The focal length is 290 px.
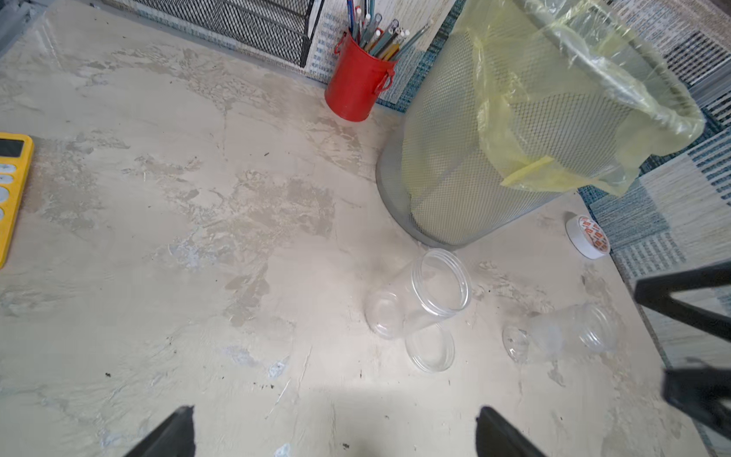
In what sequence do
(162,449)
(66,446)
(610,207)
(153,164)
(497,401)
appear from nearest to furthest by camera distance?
1. (162,449)
2. (66,446)
3. (153,164)
4. (497,401)
5. (610,207)

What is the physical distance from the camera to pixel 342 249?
0.387 m

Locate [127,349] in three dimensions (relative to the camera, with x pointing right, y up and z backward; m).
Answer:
(-0.215, -0.102, -0.244)

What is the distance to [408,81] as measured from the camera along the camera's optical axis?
21.92 inches

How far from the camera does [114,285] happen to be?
25.8 centimetres

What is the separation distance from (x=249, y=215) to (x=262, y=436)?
219mm

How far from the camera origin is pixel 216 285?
0.299m

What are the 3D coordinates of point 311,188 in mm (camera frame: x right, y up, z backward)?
(-78, 53, -407)

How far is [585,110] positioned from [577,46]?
5.1cm

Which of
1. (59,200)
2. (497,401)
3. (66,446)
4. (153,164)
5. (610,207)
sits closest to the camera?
(66,446)

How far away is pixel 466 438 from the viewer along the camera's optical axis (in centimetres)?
35.5

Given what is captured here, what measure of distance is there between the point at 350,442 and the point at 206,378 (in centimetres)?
15.6

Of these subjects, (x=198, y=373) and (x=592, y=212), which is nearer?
(x=198, y=373)

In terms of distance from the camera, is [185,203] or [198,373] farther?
[185,203]

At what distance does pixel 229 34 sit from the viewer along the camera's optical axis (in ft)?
1.537

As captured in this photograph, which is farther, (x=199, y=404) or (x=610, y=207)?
(x=610, y=207)

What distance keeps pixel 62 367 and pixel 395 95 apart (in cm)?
58.2

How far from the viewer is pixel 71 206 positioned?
0.873 feet

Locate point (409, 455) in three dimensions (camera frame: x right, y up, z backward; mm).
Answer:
(45, -229, -317)

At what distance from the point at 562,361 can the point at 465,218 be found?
0.898 ft

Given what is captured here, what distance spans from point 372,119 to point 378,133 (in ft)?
0.100

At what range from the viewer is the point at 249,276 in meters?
0.318

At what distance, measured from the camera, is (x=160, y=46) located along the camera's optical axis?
15.48 inches
